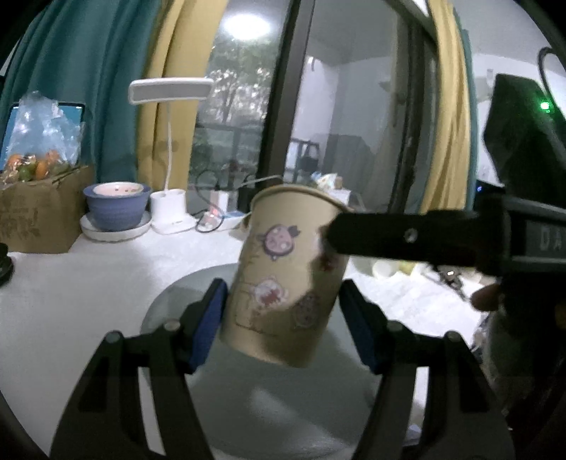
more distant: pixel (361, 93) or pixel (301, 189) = pixel (361, 93)
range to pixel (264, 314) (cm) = 8.9
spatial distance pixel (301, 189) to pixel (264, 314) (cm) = 6.3
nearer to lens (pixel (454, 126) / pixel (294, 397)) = pixel (294, 397)
